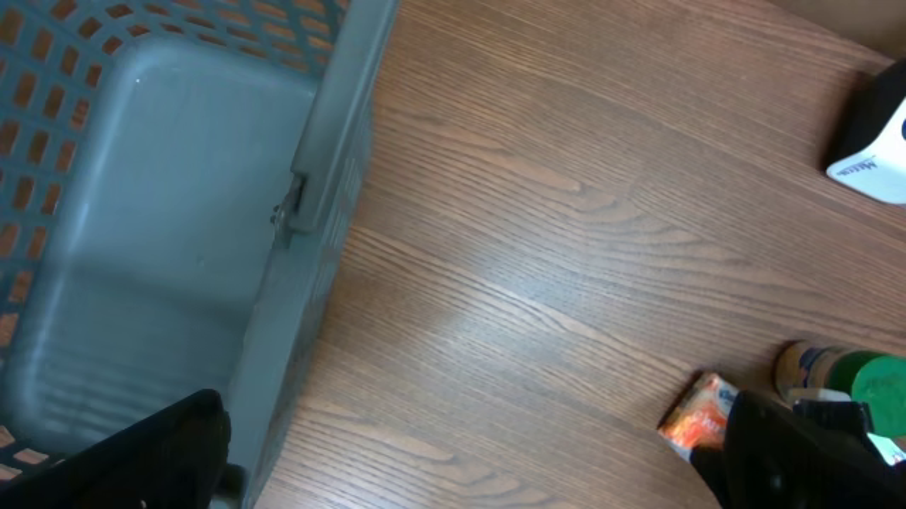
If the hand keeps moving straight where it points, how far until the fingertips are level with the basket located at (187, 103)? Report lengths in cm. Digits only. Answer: 35.4
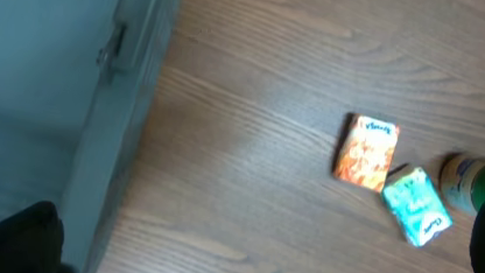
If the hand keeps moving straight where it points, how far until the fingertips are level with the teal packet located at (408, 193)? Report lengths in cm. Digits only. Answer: 25.1
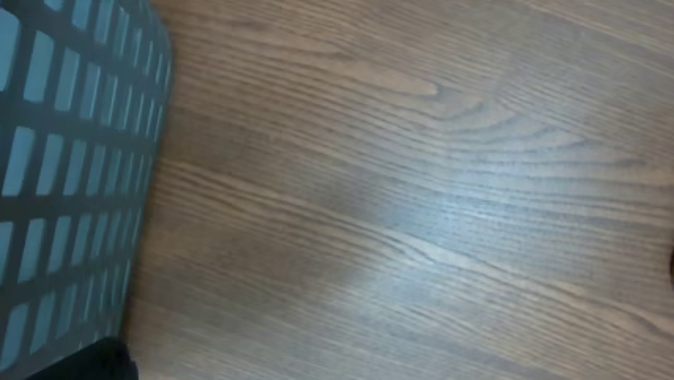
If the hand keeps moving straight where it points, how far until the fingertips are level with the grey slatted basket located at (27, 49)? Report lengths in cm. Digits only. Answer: 10.4
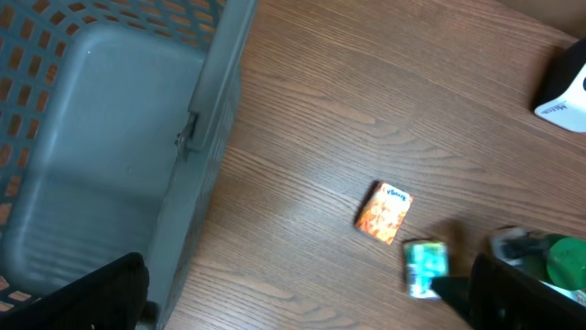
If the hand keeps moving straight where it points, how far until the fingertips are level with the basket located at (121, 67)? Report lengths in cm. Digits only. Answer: 35.4
